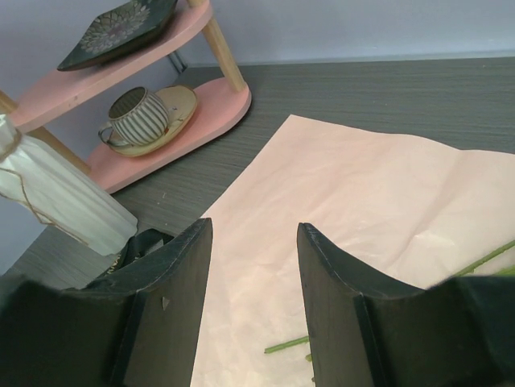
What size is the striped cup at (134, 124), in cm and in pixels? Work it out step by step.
Physical size ≈ 11.2 cm
Edges: (124, 145), (151, 92)
Apparent size = √((151 − 124)² + (145 − 92)²) = 59 px
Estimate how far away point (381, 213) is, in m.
0.378
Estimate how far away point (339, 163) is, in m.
0.447
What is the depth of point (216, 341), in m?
0.358
